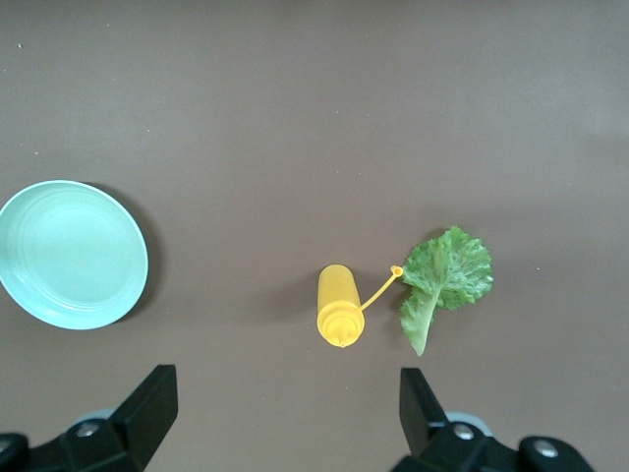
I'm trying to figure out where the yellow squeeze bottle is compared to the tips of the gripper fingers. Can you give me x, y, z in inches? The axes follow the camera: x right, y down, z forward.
(1.4, 0.8, 8.1)

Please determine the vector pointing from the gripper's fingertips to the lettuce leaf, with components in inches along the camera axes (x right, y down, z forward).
(7.2, -0.4, 13.1)

